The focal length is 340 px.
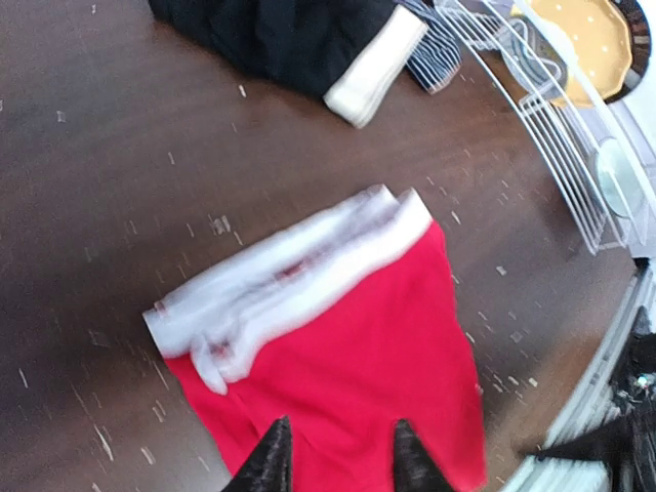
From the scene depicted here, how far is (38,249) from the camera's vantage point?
0.158 meters

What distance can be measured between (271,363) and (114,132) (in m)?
0.187

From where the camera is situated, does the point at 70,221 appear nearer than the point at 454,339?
Yes

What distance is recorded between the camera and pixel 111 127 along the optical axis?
192mm

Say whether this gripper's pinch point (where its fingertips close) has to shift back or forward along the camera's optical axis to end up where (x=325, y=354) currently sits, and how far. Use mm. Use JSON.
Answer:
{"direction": "forward", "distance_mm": 114}

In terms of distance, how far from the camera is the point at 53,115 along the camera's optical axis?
0.575 ft

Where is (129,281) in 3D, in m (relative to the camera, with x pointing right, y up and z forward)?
(-0.123, -0.015, 0.179)

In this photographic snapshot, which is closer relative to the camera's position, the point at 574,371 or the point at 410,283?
the point at 410,283

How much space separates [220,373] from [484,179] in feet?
0.959

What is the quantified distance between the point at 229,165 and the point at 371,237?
0.352 feet

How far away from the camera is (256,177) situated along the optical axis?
0.742 ft

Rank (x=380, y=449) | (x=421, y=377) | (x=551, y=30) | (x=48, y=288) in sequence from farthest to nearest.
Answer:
(x=551, y=30), (x=421, y=377), (x=380, y=449), (x=48, y=288)

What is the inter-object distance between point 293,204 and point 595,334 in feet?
1.325

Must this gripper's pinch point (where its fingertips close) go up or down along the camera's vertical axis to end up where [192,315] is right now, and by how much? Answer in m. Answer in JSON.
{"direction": "up", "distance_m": 0.019}

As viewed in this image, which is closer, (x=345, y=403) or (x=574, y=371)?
(x=345, y=403)

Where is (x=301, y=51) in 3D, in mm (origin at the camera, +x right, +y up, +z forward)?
(-30, 168, 250)

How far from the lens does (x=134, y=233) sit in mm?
186

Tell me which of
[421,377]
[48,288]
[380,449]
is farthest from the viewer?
[421,377]

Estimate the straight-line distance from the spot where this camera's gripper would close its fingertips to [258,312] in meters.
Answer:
0.107

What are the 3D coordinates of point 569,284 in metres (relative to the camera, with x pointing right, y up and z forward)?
(0.275, -0.034, 0.345)

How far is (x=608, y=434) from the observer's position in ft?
0.464

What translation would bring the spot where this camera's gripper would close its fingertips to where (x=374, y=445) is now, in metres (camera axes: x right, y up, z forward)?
(0.024, -0.073, 0.111)

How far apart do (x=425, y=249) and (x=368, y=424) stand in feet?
0.425

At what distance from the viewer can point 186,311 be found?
0.586 feet

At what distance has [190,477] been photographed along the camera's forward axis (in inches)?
6.43

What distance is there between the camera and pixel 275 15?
204 mm

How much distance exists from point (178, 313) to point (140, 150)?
0.114m
